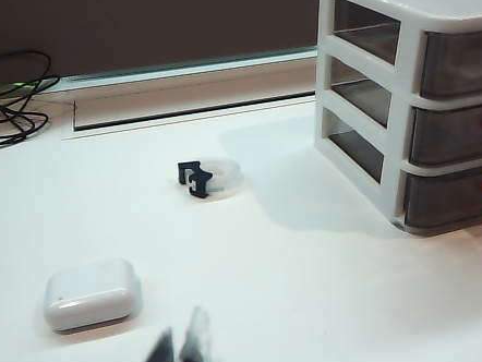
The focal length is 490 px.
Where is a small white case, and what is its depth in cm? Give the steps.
Pixel: (92, 292)
Edge pixels: (42, 306), (140, 284)
Size in pixels = √((140 − 42)² + (306 − 284)²) = 100 px
Real size ≈ 5.9 cm
Distance = focal length × real size / size in pixels = 490 × 5.9 / 100 = 28.9 cm
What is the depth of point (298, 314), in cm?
30.2
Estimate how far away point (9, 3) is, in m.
0.62
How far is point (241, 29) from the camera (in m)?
0.70
